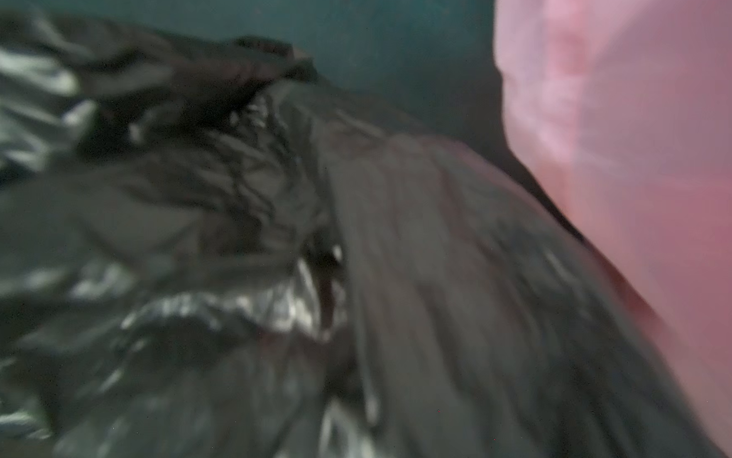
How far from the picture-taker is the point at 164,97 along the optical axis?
7.5 cm

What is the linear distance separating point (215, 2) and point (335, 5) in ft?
0.224

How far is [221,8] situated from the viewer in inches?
6.08

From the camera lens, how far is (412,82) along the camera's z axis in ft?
0.492

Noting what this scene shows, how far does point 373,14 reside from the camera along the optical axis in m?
0.147

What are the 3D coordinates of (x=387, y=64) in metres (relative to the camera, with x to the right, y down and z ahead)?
(0.011, -0.081, 0.150)

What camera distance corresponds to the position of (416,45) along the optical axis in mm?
147

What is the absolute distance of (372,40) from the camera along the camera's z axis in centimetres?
14.9

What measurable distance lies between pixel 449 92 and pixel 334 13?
72 mm

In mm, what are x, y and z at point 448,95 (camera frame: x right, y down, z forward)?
(43, -65, 149)

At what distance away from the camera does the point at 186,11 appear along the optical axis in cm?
15.7

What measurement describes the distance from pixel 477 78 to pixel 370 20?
6.3 centimetres

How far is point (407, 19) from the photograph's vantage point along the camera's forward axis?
5.74 inches

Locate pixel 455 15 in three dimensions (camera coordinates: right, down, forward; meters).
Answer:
(0.045, -0.100, 0.143)

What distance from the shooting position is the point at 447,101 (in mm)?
150
